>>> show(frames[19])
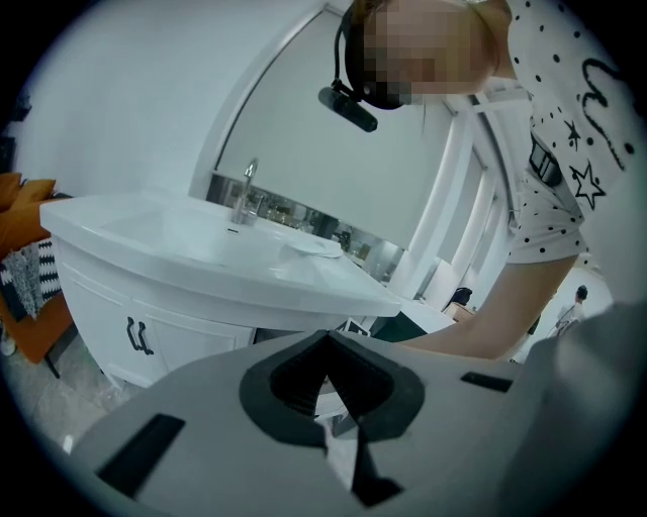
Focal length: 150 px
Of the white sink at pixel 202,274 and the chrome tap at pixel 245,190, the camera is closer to the white sink.
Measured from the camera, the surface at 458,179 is 99.0 cm away.
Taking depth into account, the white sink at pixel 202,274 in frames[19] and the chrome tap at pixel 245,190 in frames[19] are 44.2 cm apart.
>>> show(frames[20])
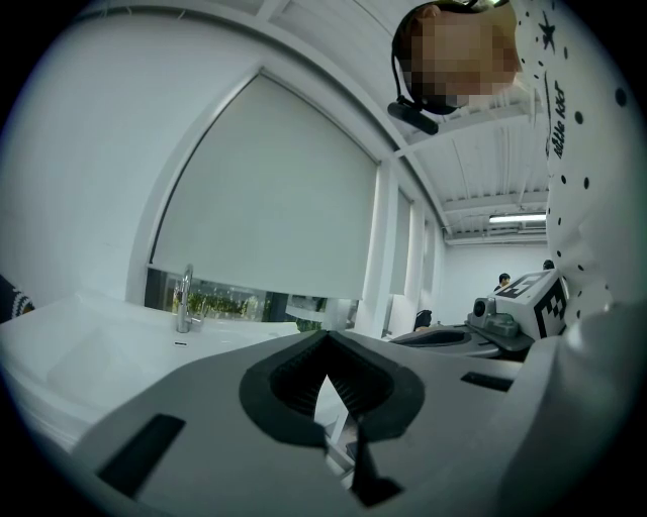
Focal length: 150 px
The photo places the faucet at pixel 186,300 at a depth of 40.7 cm.
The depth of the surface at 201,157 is 57.6 cm.
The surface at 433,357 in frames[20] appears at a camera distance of 6.2 cm.
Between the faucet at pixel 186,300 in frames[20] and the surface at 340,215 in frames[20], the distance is 109.7 cm.
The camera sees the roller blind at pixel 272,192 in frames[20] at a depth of 83.8 cm.
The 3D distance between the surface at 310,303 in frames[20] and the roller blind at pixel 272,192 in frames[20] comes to 108.4 cm.
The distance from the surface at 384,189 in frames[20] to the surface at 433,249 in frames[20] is 179.5 cm.
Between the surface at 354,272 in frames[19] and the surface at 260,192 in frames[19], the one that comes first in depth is the surface at 354,272 in frames[19].
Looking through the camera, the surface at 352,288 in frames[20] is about 127.8 cm away.
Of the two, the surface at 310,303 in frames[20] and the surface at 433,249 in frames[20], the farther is the surface at 433,249 in frames[20].
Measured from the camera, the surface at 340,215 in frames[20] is 118.8 cm away.
